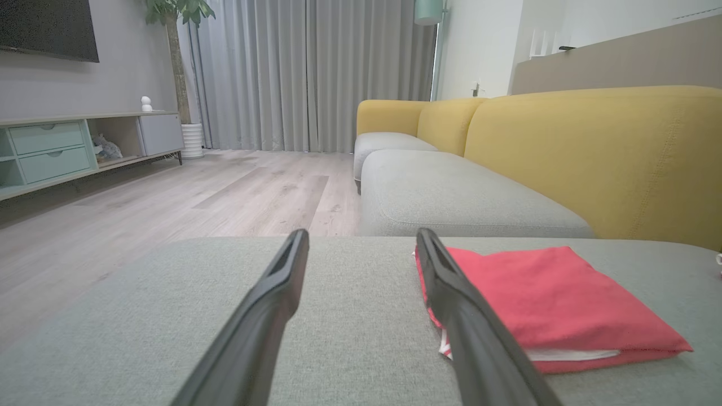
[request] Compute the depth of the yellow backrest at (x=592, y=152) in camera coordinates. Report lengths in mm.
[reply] The camera sees the yellow backrest at (x=592, y=152) at a depth of 730 mm.
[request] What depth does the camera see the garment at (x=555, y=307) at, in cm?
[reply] In camera coordinates, the garment at (x=555, y=307) has a depth of 23.6 cm.
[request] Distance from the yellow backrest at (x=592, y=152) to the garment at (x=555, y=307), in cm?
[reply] The straight-line distance between the garment at (x=555, y=307) and the yellow backrest at (x=592, y=152) is 72.2 cm.
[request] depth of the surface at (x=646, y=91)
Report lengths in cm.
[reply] From the lens, the surface at (x=646, y=91) is about 63.0 cm away.
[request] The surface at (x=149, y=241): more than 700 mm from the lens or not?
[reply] yes
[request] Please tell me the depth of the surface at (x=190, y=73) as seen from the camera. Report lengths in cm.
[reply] From the lens, the surface at (x=190, y=73) is about 324.1 cm away.
